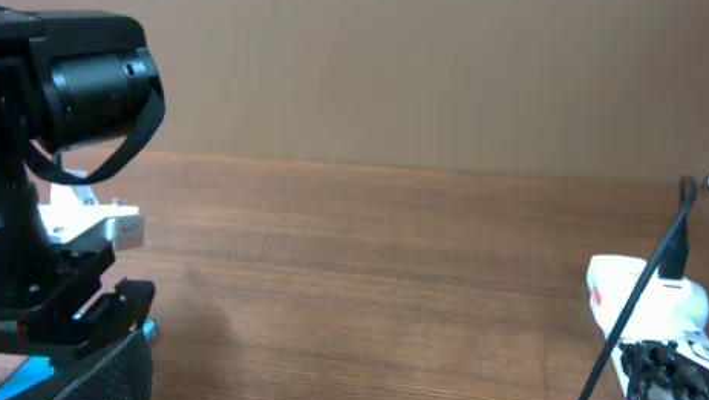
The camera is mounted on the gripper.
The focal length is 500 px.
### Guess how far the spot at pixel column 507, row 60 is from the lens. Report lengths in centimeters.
56 centimeters

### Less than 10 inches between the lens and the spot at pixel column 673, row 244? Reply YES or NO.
NO

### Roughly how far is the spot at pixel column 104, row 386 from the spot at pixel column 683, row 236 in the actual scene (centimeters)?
36 centimeters

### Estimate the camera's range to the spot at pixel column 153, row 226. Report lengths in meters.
0.51 meters

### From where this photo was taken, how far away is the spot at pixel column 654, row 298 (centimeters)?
31 centimeters

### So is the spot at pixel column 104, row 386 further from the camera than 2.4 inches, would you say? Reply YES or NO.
YES

